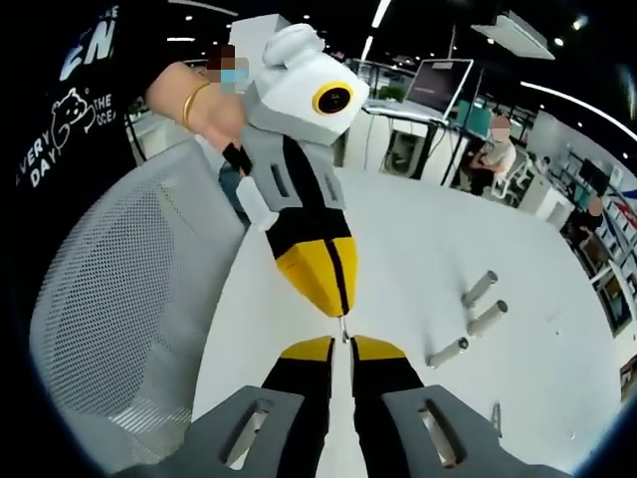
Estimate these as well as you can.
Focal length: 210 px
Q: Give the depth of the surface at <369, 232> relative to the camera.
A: Maybe 340 millimeters.
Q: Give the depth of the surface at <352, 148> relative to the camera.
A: Maybe 1876 millimeters.
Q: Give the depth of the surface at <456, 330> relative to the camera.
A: Maybe 221 millimeters.
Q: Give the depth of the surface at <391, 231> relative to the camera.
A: Maybe 350 millimeters.
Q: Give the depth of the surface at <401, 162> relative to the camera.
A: Maybe 2287 millimeters.
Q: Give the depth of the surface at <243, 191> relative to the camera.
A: Maybe 107 millimeters.
